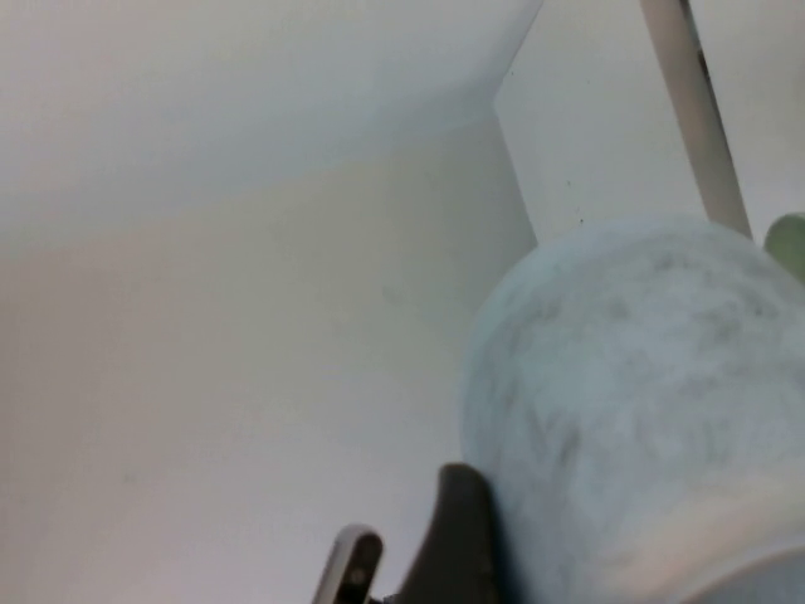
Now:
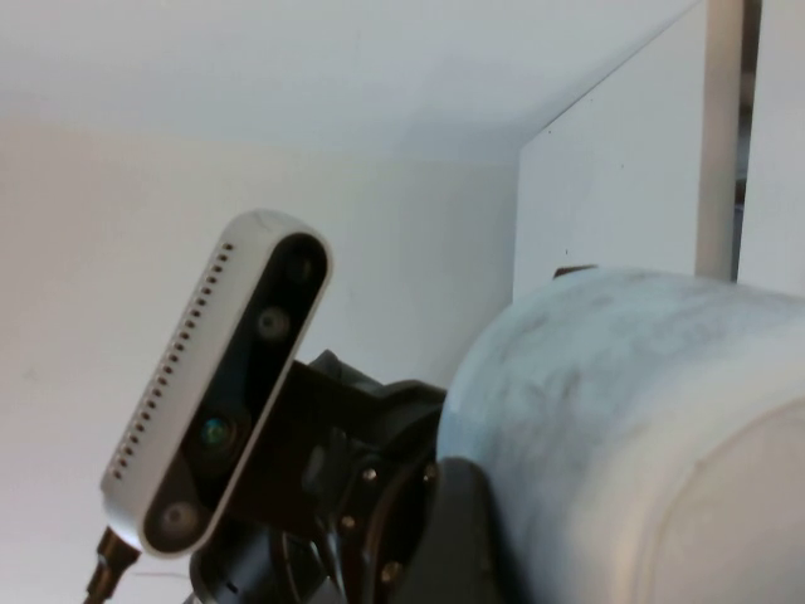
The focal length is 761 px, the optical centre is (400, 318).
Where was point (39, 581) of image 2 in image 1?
out of view
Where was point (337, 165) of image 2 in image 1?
[330, 183]
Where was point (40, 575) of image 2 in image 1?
out of view
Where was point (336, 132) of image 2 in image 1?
[315, 154]
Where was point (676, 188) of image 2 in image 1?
[642, 83]
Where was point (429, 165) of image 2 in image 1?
[415, 148]
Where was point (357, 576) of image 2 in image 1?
moved
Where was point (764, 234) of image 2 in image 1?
[737, 98]
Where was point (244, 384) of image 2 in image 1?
moved
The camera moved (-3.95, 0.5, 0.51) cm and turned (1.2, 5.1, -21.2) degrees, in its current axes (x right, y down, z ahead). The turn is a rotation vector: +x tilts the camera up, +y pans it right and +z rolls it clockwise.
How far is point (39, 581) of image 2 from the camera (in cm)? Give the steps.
In image 1: out of view, so can't triangulate
Depth ~ 115.3 cm
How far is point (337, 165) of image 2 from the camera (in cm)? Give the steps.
In image 1: (330, 183)
Lens distortion: small
Without the rotation = (330, 183) rotated by (-1.2, -5.1, 21.2) degrees = (314, 169)
Disparity in x = 314 - 337 = -23 px
Pixels from centre = 314 - 400 = -86 px
Depth = (focal length * move right - pixels from centre * move ahead) / disparity = (761 * (-3.95) - (-86) * 0.51) / (-23) = (-3005.95 - (-43.86)) / (-23) = -2962.09 / (-23) = 128.8 cm
